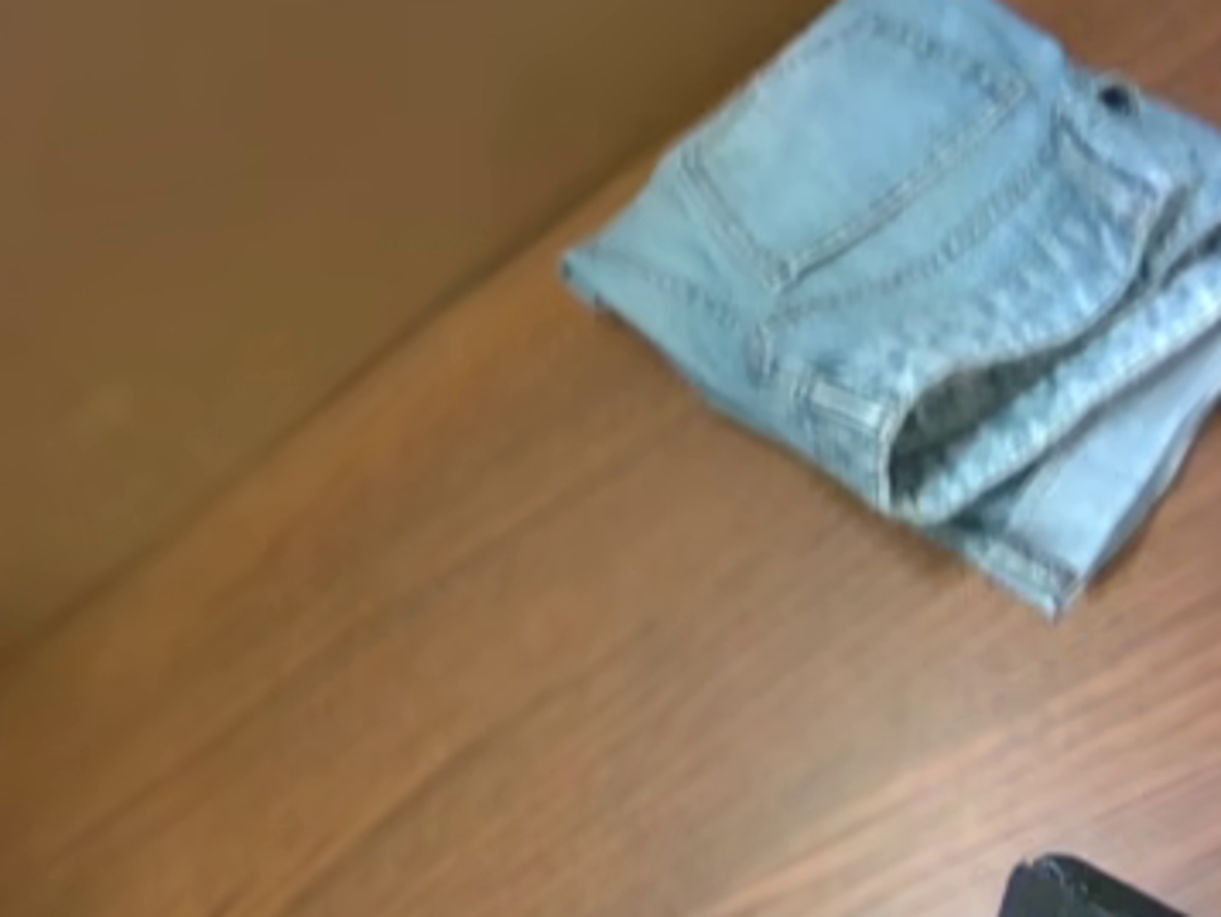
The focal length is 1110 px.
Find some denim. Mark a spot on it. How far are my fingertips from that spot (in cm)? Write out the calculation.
Where the fingertips would meet: at (473, 913), depth ≈ 9.5 cm
Denim: at (952, 258), depth ≈ 45.7 cm
Forward = object depth − fingertip depth = 45.7 − 9.5 = 36.2 cm
Right of the fingertips ≈ 19.8 cm
Down from the fingertips ≈ -13.7 cm
Total distance = √(forward² + right² + down²) = √(36.2² + 19.8² + (-13.7)²) = 43.5 cm
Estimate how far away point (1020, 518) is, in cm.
41.8
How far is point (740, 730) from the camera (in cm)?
46.8
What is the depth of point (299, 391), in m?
0.683
